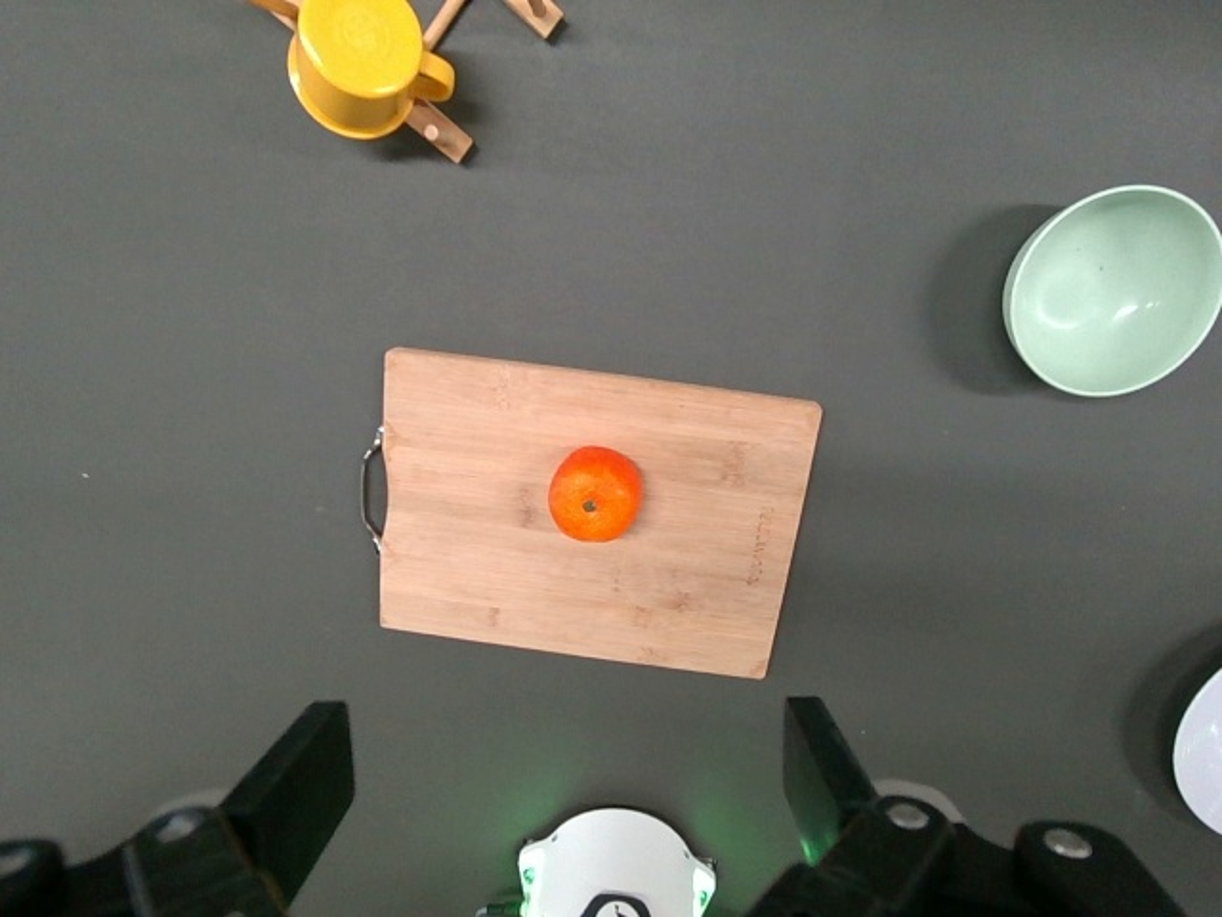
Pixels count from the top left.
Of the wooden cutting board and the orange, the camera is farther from the wooden cutting board.
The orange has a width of 6.5 centimeters.
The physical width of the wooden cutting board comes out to 32.4 centimeters.
